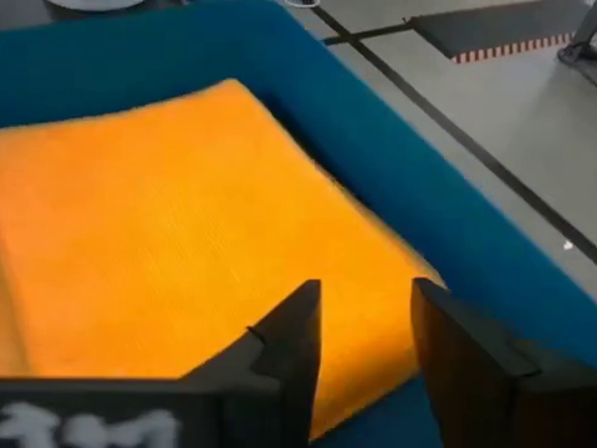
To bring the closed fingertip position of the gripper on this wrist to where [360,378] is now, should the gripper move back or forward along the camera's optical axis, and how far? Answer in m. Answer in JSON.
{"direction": "forward", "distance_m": 0.038}

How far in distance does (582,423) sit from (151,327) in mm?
139

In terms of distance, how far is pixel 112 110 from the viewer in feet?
0.721

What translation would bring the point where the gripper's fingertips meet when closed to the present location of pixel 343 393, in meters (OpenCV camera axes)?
(-0.002, 0.042, 0.036)

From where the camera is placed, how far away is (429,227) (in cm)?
17.4

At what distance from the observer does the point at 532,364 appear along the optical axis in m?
0.059

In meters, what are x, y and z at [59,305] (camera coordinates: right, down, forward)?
(-0.086, 0.029, 0.150)

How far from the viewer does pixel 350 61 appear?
1.927 meters

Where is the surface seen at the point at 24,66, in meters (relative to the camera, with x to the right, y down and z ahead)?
(-0.121, -0.070, 0.187)

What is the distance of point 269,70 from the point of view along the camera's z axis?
240 millimetres

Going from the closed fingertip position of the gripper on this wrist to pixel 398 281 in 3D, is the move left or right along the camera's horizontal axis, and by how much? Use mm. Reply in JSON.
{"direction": "right", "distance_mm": 24}

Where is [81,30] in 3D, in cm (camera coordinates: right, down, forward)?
(-10.0, -8.9, 19.2)

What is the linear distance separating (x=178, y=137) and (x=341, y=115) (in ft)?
0.279

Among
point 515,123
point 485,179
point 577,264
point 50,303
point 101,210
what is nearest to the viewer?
point 50,303

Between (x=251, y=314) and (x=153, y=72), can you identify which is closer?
(x=251, y=314)

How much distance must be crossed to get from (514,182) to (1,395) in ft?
5.711

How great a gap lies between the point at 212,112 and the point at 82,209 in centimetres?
8.7

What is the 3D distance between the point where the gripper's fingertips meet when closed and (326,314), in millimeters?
53

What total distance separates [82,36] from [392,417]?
217 millimetres

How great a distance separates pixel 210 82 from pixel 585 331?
0.222 metres

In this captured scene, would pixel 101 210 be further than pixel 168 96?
No

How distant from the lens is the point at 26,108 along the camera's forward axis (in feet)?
0.645

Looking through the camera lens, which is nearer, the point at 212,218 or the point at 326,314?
the point at 326,314

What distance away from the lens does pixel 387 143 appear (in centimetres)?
18.0

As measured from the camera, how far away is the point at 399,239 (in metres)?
0.192

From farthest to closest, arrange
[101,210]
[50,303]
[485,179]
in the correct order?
[485,179]
[101,210]
[50,303]

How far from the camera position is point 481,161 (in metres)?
1.589
